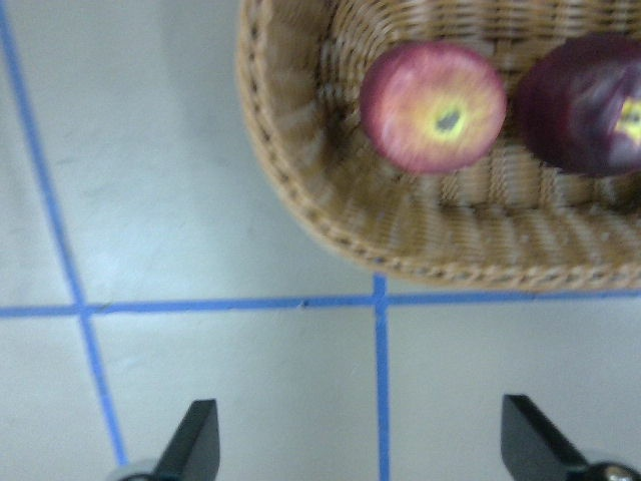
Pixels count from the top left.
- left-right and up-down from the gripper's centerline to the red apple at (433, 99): 0.044 meters to the right, 0.120 meters up
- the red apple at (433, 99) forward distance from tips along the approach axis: 0.090 meters
